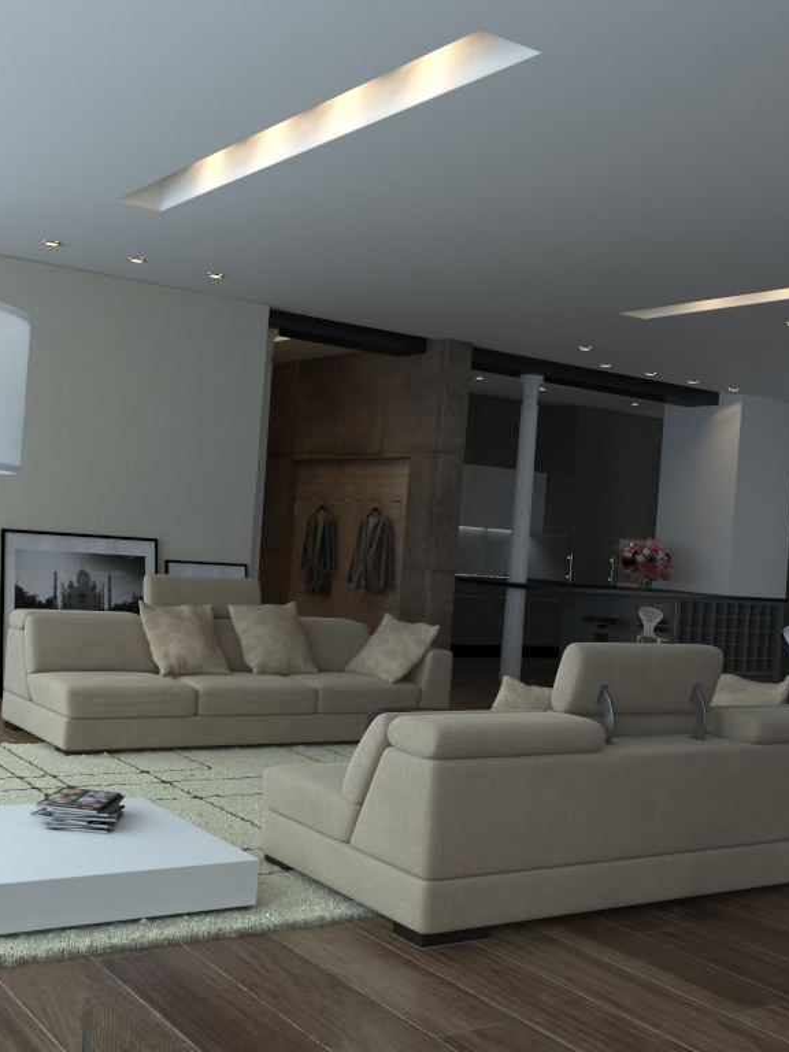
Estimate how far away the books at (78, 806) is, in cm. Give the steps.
Opposite edges: (38, 803), (120, 802)
Actual size ≈ 29.2 cm
Size in pixels = √((120 − 38)² + (803 − 802)²) = 82 px
Focal length ≈ 1210 px
Depth = focal length × actual size ÷ size in pixels = 1210 × 29.2 ÷ 82 = 430.9 cm
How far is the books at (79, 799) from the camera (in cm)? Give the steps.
Opposite edges: (45, 795), (119, 802)
Actual size ≈ 26.4 cm
Size in pixels = √((119 − 45)² + (802 − 795)²) = 74 px
Depth = focal length × actual size ÷ size in pixels = 1210 × 26.4 ÷ 74 = 431.7 cm
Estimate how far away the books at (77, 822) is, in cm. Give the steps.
Opposite edges: (44, 823), (116, 823)
Actual size ≈ 25.6 cm
Size in pixels = 116 − 44 = 72 px
Depth = focal length × actual size ÷ size in pixels = 1210 × 25.6 ÷ 72 = 430.2 cm
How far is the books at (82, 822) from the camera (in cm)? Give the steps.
Opposite edges: (45, 823), (117, 822)
Actual size ≈ 25.6 cm
Size in pixels = √((117 − 45)² + (823 − 822)²) = 72 px
Depth = focal length × actual size ÷ size in pixels = 1210 × 25.6 ÷ 72 = 430.2 cm
